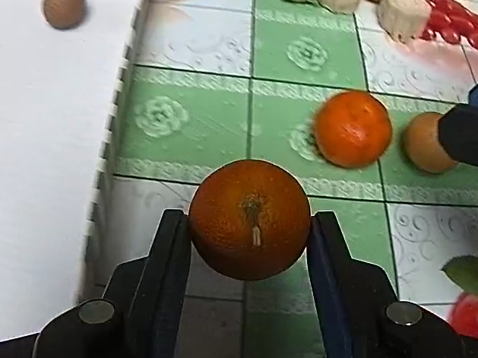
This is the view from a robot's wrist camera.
How broad is the orange at (250, 213), in inches? No need to be exact.

Around 1 in

Depth reading at the brown nut-like ball at (64, 4), in inches? No need to be exact.

Around 8 in

How far does the orange at (250, 213) lie from the point of view of this shot, in inches? No need to be exact.

Around 4 in

